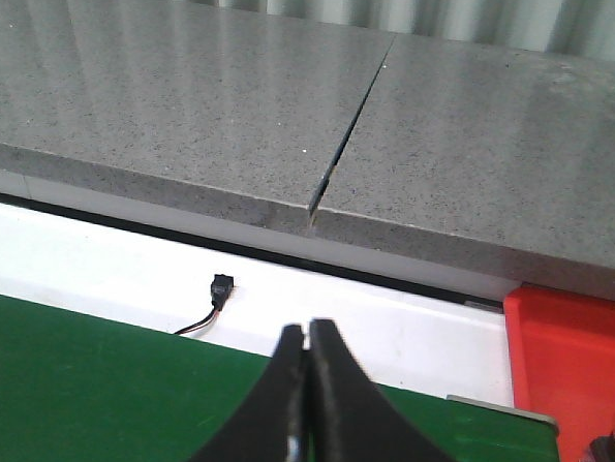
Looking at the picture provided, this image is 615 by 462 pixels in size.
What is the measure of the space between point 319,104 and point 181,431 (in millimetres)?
485

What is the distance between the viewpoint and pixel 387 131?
0.654 m

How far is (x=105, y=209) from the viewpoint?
0.612m

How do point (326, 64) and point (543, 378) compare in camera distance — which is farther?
point (326, 64)

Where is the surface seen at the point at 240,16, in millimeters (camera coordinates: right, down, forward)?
(-134, -430, 1016)

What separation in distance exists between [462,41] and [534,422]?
0.798 metres

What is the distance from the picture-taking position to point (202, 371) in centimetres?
38.3

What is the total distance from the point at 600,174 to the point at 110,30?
0.800 m

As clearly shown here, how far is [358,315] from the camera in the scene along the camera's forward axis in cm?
53.2

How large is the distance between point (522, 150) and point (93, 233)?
53.3cm

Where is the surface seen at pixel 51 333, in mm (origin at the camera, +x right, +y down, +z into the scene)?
(-200, 80, 401)

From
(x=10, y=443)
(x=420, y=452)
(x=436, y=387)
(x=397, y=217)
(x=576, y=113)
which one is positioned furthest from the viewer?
(x=576, y=113)

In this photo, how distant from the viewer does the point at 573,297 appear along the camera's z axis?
20.07 inches

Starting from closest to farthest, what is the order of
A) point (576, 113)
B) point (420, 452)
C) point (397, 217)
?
point (420, 452) → point (397, 217) → point (576, 113)

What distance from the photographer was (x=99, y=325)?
1.340 ft

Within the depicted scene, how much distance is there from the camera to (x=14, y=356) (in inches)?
15.10

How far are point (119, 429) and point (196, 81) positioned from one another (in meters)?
0.532

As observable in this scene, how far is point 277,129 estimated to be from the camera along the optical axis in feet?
2.098

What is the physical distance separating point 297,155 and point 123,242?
22.8 cm

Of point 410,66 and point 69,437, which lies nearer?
point 69,437

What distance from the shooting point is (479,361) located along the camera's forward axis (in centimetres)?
49.5

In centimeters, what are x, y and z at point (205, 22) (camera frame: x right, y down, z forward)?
(-19.5, -39.7, 96.6)
